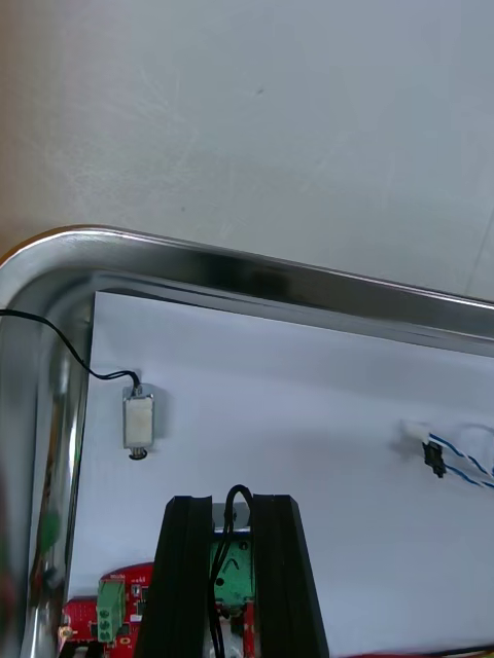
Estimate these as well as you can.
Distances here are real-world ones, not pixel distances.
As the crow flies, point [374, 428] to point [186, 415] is 7.6 cm.
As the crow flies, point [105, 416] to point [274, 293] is 8.6 cm.
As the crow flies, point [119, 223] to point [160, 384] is 6.0 cm.
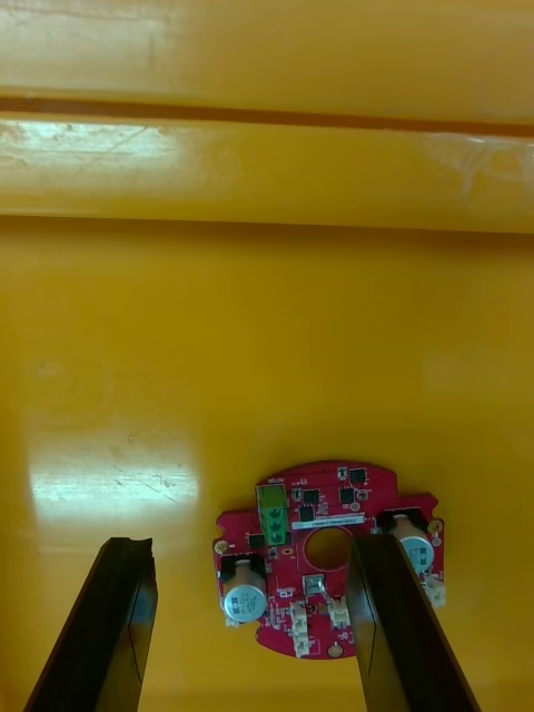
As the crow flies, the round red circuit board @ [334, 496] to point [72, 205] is 13.9 cm.
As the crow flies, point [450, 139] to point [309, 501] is 13.4 cm.
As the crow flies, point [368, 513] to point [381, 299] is 8.4 cm.
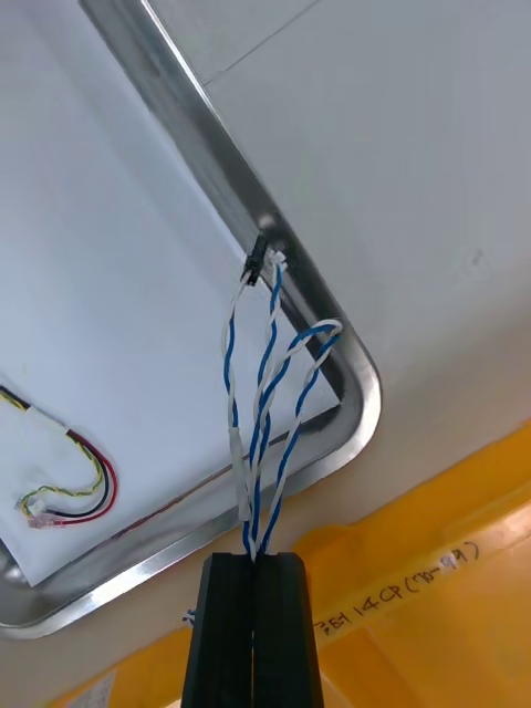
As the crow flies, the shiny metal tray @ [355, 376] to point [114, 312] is 12.4 cm.
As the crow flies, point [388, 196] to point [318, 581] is 19.2 cm.
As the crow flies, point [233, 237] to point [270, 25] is 9.3 cm.
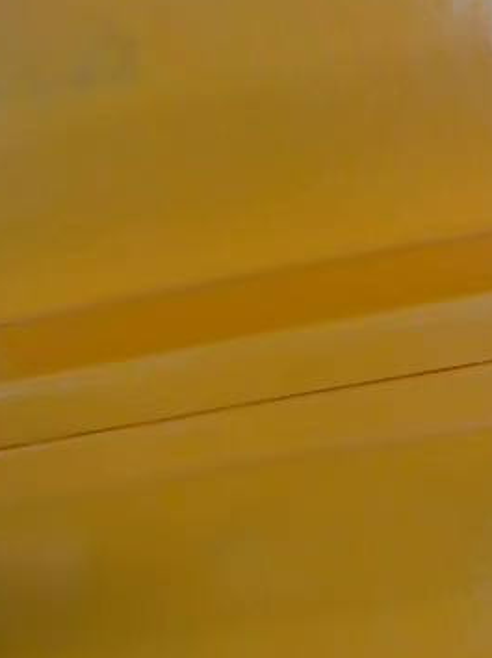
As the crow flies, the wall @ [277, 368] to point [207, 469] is 2.9 cm.
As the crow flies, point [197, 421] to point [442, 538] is 11.6 cm.
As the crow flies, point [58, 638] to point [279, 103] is 19.0 cm.
